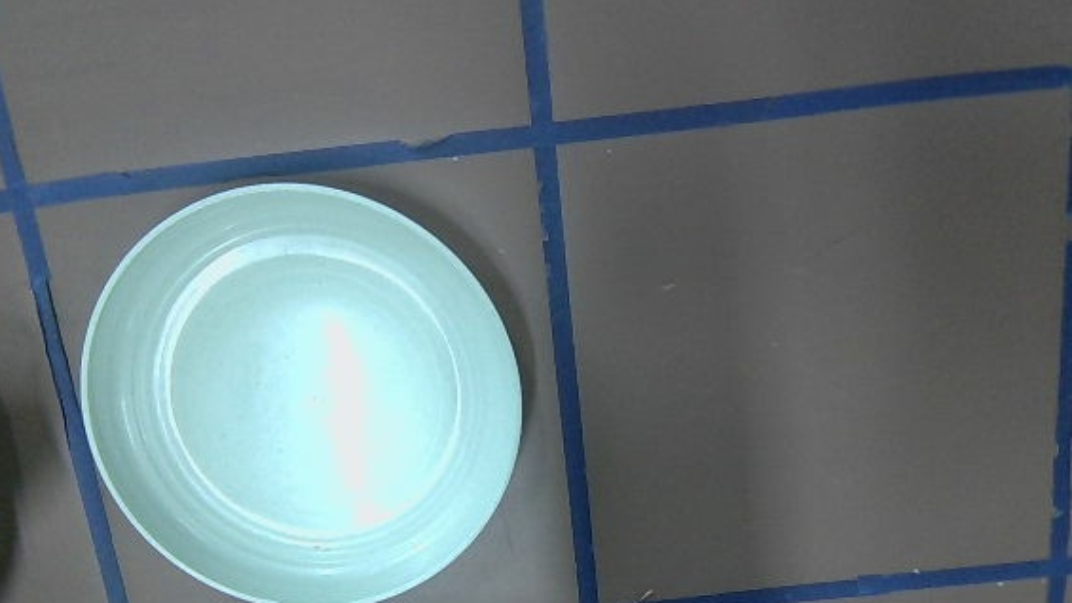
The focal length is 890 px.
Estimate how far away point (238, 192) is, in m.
0.374
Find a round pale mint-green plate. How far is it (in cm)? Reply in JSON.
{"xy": [300, 383], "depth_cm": 41.7}
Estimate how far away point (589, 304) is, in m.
0.414
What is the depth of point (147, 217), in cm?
40.4
